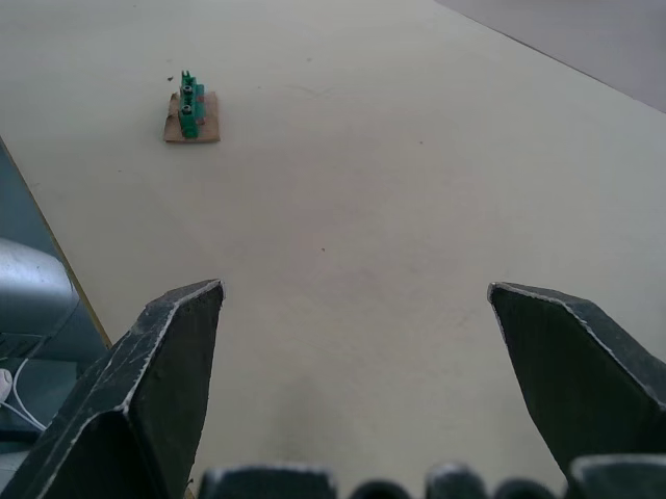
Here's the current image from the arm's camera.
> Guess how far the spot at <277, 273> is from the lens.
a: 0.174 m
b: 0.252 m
a
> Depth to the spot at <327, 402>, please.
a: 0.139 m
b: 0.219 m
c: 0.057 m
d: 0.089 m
a
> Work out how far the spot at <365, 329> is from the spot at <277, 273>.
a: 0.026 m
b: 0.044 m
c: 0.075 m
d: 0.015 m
b
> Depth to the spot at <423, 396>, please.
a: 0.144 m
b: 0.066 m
a
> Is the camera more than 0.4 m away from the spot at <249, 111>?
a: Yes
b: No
b
